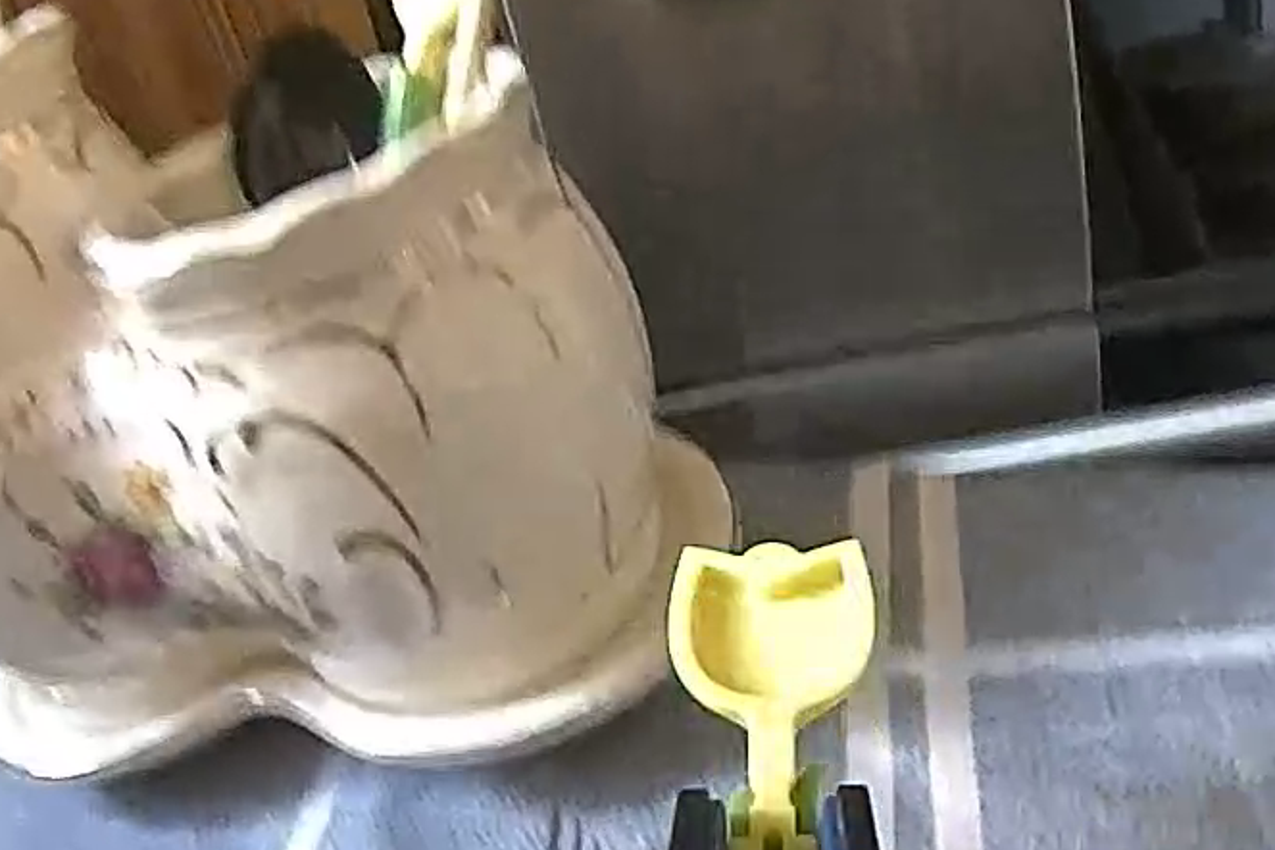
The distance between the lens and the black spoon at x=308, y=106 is 19.8 cm.
